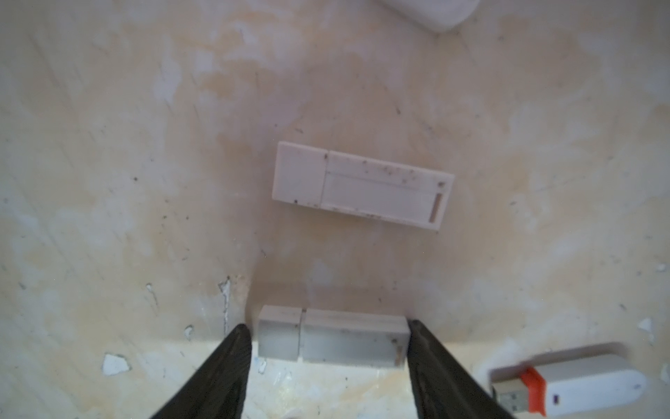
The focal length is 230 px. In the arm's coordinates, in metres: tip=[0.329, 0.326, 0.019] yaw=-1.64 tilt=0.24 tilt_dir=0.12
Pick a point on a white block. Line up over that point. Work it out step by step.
White block: pixel (340, 338)
Where the gripper would land: (328, 335)
Error right in the picture ≈ 0.005 m
Error up in the picture ≈ 0.004 m
Picture right, in the arm's axes = (cos(yaw), sin(yaw)) = (cos(-1.64), sin(-1.64)) = (-0.069, -0.998)
Picture up, in the arm's axes = (-sin(yaw), cos(yaw)) = (0.998, -0.069)
Move = error right * picture right + error up * picture up = 0.005 * (-0.069, -0.998) + 0.004 * (0.998, -0.069) = (0.004, -0.005) m
Goal = tip + move = (0.329, 0.326) + (0.004, -0.005) = (0.333, 0.321) m
Distance to move = sqrt(0.004^2 + (-0.005)^2) = 0.006 m
Lined up already (within 0.02 m)? 0.006 < 0.02, so yes
